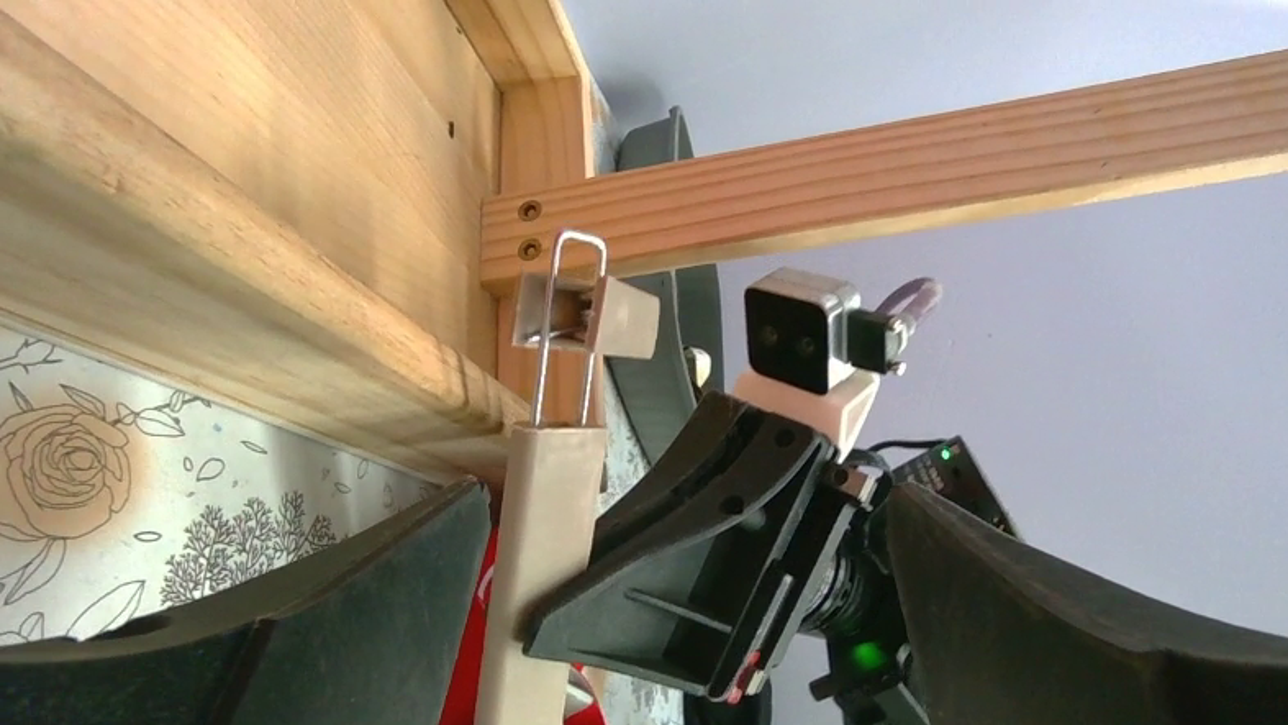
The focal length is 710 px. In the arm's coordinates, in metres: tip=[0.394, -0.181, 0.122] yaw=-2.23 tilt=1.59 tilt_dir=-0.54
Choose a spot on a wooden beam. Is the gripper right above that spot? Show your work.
Wooden beam: pixel (1285, 110)
Going straight down, the gripper lands at: (196, 546)
Error right in the picture ≈ 0.028 m
Error up in the picture ≈ 0.179 m
Picture right, in the arm's axes = (cos(yaw), sin(yaw)) = (cos(-2.23), sin(-2.23)) = (-0.612, -0.790)
Picture up, in the arm's axes = (-sin(yaw), cos(yaw)) = (0.790, -0.612)
Move = error right × picture right + error up × picture up = 0.028 × (-0.612, -0.790) + 0.179 × (0.790, -0.612) = (0.124, -0.132) m
Target = tip + move = (0.394, -0.181) + (0.124, -0.132) = (0.518, -0.313) m
Distance to move = √(0.124² + (-0.132)²) = 0.181 m
Lined up (within 0.02 m)? 0.181 ≥ 0.02, so no
